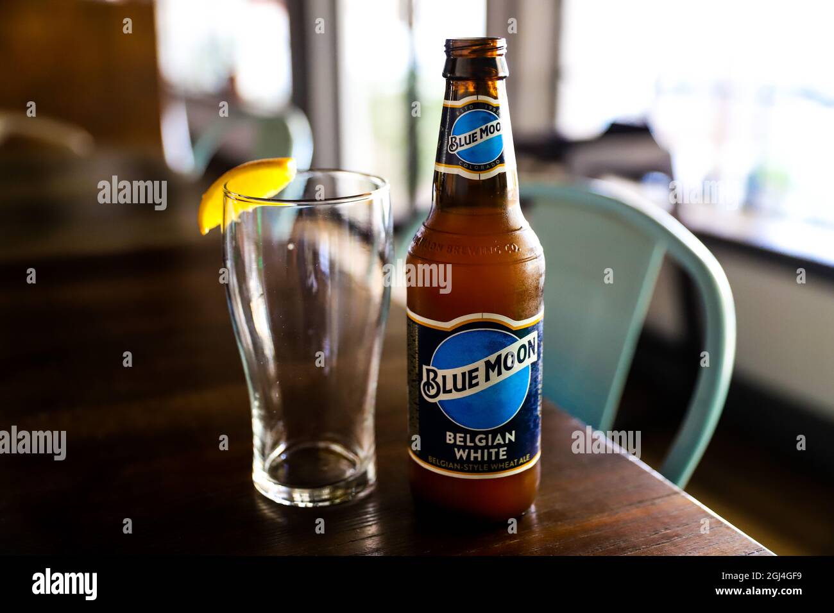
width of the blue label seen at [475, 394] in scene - 6.0 centimeters.
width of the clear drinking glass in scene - 7.2 centimeters.
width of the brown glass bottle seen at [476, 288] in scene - 6.0 centimeters.
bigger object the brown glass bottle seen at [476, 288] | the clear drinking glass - The brown glass bottle.
